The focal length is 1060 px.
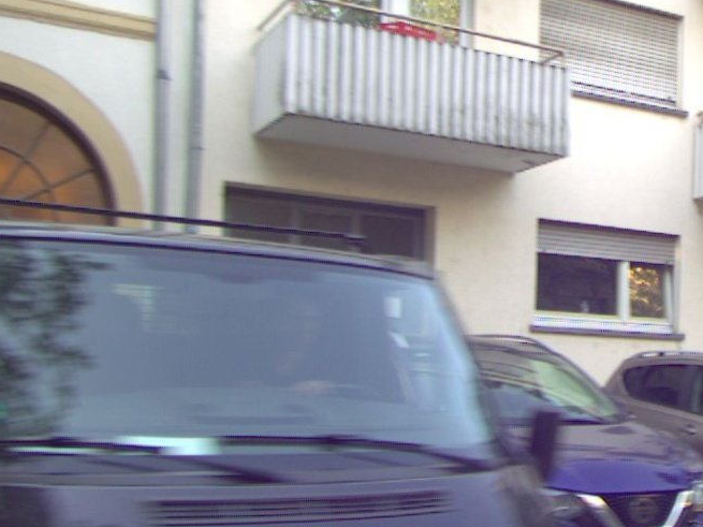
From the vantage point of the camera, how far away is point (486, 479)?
3254 millimetres

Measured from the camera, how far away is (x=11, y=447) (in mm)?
2903

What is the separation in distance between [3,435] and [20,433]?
0.20 feet

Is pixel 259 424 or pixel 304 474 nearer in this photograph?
pixel 304 474

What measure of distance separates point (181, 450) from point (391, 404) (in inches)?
30.3

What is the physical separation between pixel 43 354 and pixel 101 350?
0.23 meters

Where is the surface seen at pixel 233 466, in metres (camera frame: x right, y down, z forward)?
(-0.30, 0.52, 2.88)

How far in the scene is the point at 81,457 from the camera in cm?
290

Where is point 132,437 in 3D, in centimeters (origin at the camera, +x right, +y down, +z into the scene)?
(-58, 46, 302)

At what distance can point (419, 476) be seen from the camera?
302cm

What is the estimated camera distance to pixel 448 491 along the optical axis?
2.93m

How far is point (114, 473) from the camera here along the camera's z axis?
2812mm

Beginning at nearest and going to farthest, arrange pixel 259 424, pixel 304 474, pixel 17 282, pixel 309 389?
pixel 304 474, pixel 259 424, pixel 309 389, pixel 17 282

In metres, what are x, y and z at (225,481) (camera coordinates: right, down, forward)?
(-0.33, 0.56, 2.89)

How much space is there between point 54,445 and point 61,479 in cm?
31

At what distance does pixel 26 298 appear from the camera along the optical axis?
4235 mm

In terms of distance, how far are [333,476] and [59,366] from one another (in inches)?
63.9

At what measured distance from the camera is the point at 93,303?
14.0 ft

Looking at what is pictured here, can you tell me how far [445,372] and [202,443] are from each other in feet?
3.73

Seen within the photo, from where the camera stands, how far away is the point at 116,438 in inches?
120

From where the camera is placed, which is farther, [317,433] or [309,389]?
[309,389]

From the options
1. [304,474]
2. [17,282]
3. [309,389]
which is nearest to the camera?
[304,474]

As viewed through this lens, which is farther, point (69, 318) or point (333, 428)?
point (69, 318)
